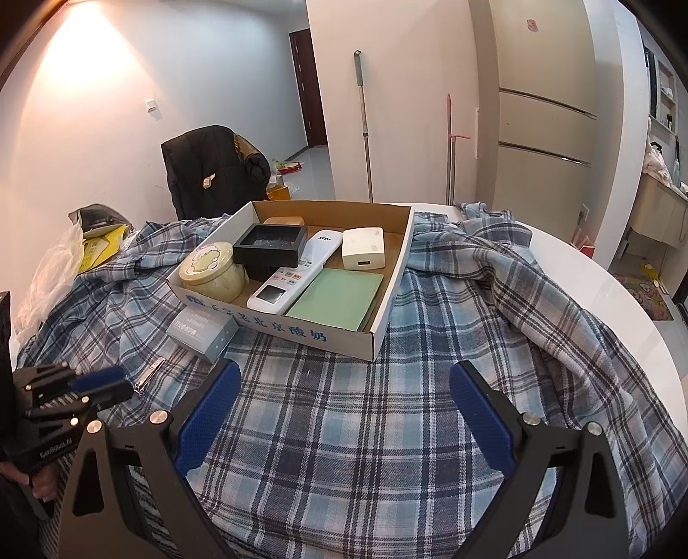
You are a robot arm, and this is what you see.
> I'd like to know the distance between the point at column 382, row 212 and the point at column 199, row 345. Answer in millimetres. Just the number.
245
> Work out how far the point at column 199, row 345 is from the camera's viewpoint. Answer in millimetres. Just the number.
206
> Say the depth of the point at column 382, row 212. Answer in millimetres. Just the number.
306
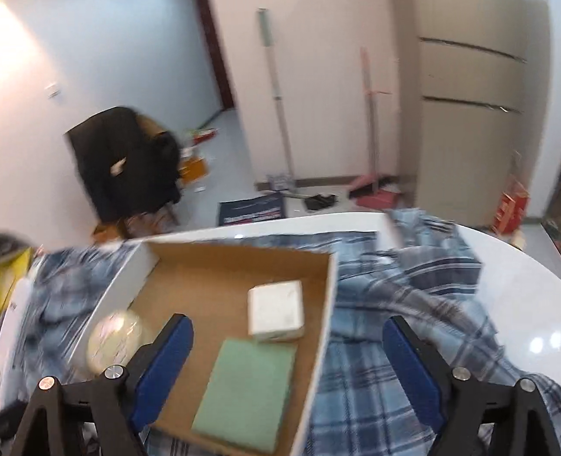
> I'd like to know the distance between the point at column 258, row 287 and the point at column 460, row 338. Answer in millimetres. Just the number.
180
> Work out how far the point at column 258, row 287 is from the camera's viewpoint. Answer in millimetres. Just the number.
245
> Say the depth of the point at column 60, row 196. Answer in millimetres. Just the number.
1397
